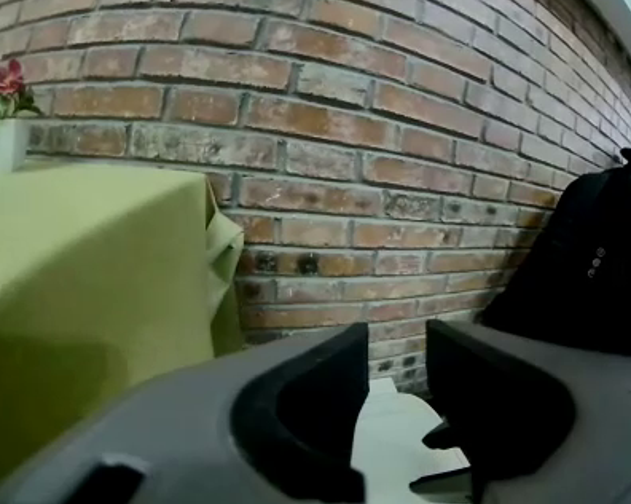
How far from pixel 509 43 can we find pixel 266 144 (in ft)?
1.721

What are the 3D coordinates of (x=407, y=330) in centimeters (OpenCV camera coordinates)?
(20.2, 19.0, 52.8)

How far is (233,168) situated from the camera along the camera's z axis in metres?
0.353

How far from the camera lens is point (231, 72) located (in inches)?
11.63

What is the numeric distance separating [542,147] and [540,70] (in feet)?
0.626

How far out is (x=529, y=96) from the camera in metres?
0.315

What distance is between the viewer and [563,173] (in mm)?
400

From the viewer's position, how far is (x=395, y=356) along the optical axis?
56.1 centimetres

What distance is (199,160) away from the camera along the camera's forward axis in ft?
1.128

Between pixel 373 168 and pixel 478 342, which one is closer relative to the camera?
pixel 478 342

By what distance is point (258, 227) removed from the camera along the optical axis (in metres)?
0.394

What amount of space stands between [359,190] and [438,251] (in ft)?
0.714

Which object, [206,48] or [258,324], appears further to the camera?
[258,324]

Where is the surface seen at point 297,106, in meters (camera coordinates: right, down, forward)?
(-0.037, -0.210, 0.320)

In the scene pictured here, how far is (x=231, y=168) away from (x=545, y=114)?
2.234ft

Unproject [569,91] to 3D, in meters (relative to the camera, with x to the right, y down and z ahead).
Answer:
(0.632, -0.402, 0.302)

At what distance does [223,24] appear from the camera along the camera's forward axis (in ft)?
0.865

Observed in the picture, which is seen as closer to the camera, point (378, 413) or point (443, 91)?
point (443, 91)

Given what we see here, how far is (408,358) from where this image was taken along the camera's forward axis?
0.571 m

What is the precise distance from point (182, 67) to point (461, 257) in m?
0.615

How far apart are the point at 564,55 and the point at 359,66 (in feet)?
1.916
